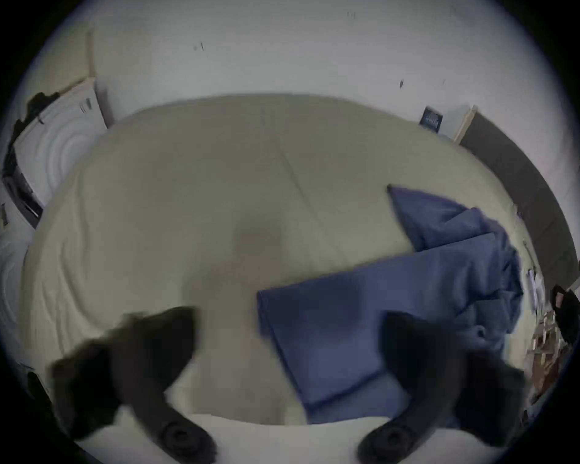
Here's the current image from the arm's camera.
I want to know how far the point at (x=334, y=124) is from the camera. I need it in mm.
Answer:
around 363mm
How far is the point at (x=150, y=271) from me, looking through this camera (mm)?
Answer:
around 132mm
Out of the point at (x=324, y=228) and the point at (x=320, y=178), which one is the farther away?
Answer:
the point at (x=320, y=178)
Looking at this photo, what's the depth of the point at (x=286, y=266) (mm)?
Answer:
around 151mm
